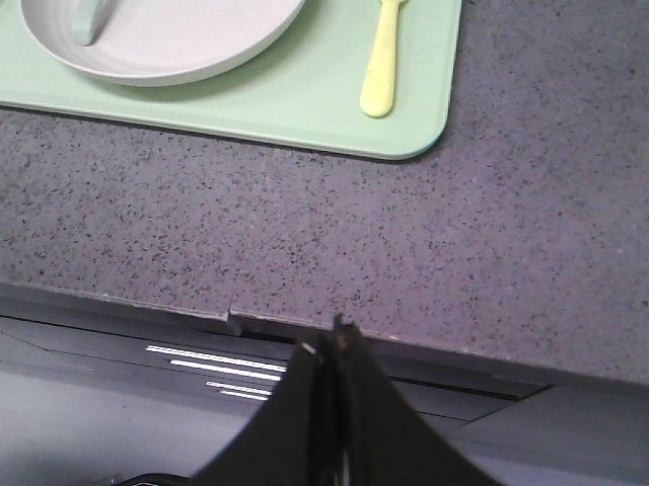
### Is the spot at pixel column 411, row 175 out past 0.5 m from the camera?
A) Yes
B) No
B)

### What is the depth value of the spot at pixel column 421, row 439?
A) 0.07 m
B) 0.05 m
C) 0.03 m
A)

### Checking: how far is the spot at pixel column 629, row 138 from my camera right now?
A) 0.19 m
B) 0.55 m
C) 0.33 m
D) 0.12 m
C)

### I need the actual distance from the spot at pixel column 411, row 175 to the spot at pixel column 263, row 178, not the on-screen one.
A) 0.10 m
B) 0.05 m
A)

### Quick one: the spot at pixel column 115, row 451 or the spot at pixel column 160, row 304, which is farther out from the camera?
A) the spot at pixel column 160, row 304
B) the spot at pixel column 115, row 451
B)

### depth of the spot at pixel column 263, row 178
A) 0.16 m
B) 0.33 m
B)

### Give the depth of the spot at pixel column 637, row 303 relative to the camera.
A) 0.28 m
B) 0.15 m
A)

